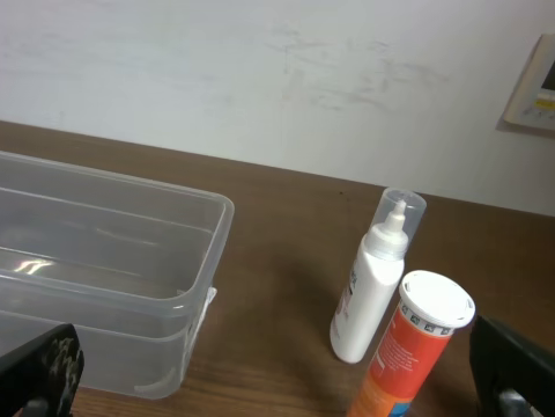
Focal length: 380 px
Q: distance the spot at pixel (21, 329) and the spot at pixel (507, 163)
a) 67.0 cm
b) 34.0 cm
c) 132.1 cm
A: a
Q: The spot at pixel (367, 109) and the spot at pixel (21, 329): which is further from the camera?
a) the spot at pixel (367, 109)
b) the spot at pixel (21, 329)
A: a
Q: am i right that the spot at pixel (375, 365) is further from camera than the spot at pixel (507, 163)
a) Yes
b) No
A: b
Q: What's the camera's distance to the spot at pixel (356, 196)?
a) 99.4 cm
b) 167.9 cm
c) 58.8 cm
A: c
